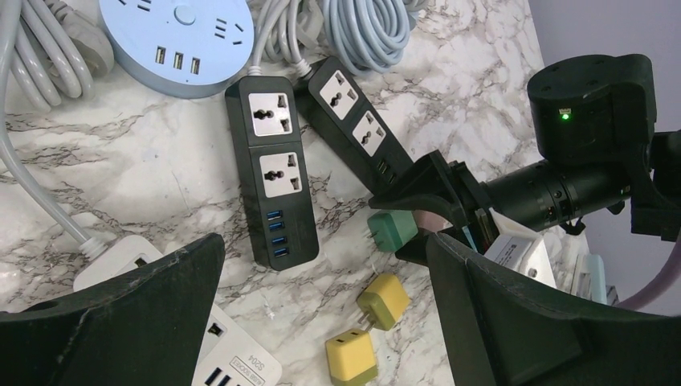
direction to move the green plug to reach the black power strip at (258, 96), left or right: left
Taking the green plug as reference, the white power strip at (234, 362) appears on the left side in the photo.
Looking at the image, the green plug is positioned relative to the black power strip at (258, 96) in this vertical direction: down.
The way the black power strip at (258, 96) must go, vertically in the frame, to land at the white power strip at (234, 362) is down.
